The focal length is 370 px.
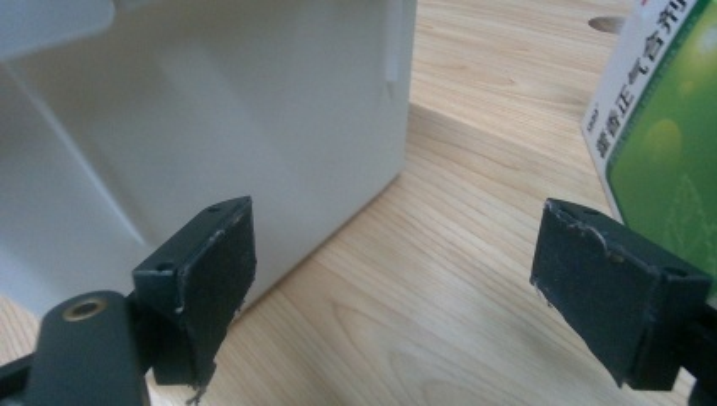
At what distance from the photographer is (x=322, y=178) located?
0.486 ft

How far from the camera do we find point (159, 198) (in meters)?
0.098

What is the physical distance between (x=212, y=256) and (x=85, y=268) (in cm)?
4.5

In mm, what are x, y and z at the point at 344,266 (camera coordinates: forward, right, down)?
(166, -6, 29)

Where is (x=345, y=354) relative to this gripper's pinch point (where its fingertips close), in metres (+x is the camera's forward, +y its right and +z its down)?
(0.025, -0.013, 0.051)

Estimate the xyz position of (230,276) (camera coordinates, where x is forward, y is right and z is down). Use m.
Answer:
(0.082, -0.028, 0.017)

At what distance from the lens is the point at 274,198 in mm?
133

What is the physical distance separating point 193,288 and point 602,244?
80mm

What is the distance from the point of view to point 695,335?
0.061 meters

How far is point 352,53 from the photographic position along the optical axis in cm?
12.5

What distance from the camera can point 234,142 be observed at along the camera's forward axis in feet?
0.352

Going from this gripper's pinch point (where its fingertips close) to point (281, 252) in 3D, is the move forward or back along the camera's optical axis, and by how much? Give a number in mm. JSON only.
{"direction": "forward", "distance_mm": 39}

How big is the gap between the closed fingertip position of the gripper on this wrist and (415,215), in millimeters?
77

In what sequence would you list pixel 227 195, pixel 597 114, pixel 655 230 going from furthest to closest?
pixel 597 114, pixel 655 230, pixel 227 195

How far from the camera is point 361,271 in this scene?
0.164m

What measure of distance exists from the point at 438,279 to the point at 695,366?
0.100 m

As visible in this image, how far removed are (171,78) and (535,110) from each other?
0.772 ft

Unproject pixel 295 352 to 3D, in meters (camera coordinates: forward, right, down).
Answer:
(0.139, -0.024, 0.057)

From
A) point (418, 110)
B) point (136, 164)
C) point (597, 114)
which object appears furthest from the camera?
point (418, 110)

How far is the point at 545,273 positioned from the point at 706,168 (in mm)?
81

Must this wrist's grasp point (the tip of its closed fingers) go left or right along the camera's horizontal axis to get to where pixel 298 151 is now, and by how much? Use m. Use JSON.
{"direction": "left", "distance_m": 0.030}

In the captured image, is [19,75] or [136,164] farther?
[136,164]

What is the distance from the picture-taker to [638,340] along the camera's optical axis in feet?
0.216

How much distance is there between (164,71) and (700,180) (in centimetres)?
16.7

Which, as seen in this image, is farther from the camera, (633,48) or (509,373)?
(633,48)

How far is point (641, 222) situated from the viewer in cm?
15.5
